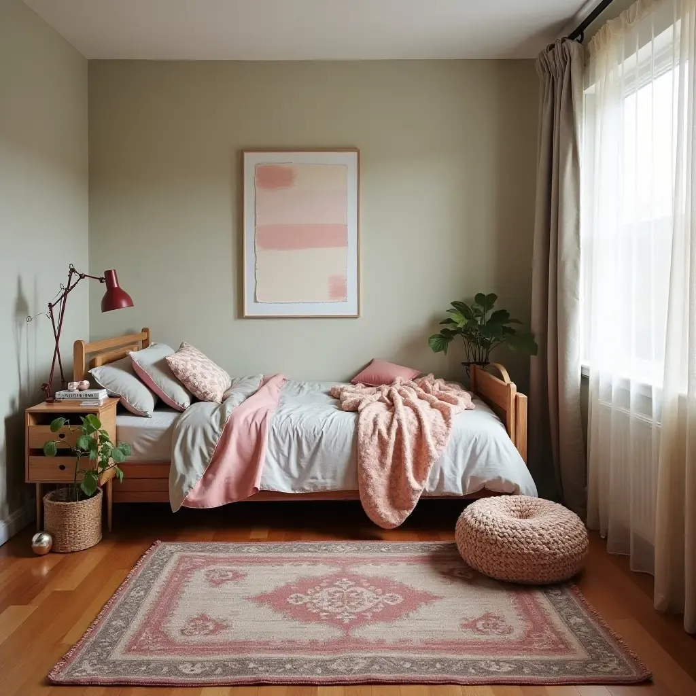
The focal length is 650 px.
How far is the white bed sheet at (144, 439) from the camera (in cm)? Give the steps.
Edges: (116, 416), (179, 416)
Physical span ≈ 31.3 cm
Apparent span = 179 - 116 = 63 px
Depth = focal length × physical span / apparent span = 650 × 31.3 / 63 = 322.9 cm
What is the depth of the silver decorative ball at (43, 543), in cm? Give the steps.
Edges: (41, 531), (41, 555)
Physical span ≈ 11.1 cm
Apparent span = 555 - 531 = 24 px
Depth = focal length × physical span / apparent span = 650 × 11.1 / 24 = 300.6 cm
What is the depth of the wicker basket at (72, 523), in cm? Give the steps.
Edges: (69, 486), (69, 552)
Physical span ≈ 30.2 cm
Apparent span = 552 - 486 = 66 px
Depth = focal length × physical span / apparent span = 650 × 30.2 / 66 = 297.4 cm
